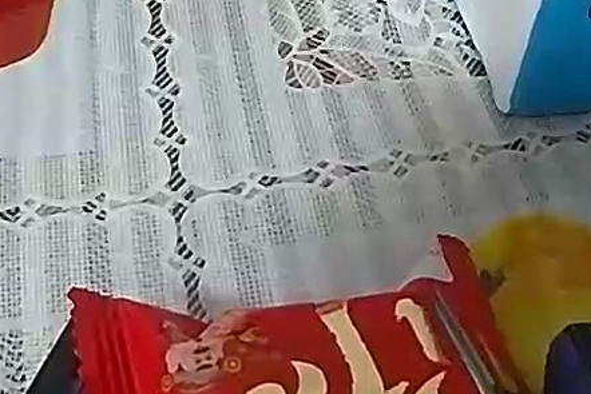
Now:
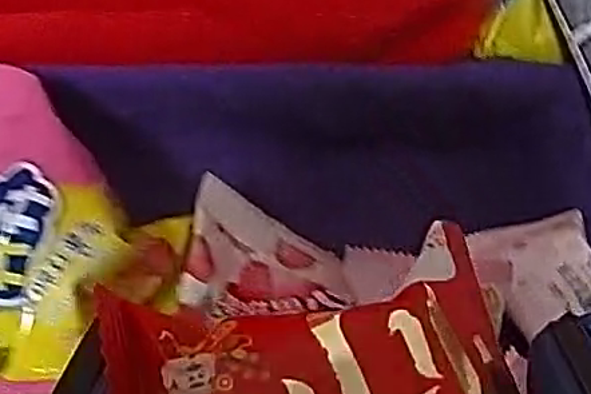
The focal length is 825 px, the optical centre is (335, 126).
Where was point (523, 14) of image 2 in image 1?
out of view
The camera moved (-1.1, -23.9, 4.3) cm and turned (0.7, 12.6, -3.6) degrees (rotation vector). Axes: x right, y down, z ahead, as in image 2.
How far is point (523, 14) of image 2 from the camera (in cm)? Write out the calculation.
Same point in image 1: out of view, so can't triangulate
Depth: about 33.3 cm
